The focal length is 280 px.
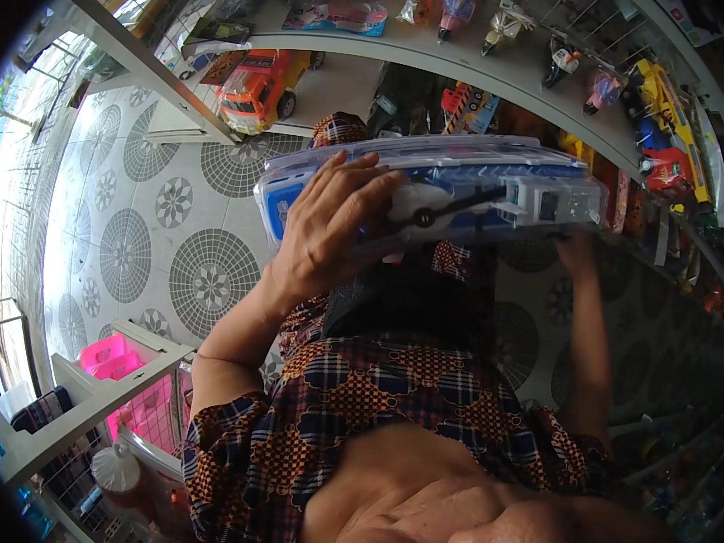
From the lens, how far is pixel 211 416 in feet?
0.635

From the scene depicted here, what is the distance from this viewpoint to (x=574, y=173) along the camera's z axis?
9.60 inches

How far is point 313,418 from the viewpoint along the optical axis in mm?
199

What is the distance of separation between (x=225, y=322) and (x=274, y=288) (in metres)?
0.097

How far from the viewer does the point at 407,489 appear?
14.3cm

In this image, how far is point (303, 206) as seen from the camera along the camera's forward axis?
0.213 m

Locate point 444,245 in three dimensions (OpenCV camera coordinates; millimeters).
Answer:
(131, -41, 430)

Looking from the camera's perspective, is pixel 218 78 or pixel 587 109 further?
pixel 218 78

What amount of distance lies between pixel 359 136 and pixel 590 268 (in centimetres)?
39.9

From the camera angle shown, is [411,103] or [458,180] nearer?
[458,180]

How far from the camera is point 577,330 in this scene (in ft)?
1.061

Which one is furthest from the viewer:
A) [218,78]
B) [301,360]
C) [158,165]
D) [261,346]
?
[158,165]

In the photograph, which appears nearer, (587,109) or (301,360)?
(301,360)

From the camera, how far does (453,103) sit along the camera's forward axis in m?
0.512

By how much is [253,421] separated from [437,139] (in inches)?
14.48

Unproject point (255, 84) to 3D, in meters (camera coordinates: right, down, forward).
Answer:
(-0.245, -0.419, 0.490)

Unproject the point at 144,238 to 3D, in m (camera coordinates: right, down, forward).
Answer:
(-0.821, -0.129, 0.807)

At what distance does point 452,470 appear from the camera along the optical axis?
0.510 feet

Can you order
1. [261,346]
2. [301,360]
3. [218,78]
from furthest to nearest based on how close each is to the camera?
1. [218,78]
2. [261,346]
3. [301,360]

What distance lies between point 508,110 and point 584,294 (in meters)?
0.596

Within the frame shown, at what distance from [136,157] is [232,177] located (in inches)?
20.85

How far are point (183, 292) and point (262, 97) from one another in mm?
675

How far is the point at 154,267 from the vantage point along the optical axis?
811 mm
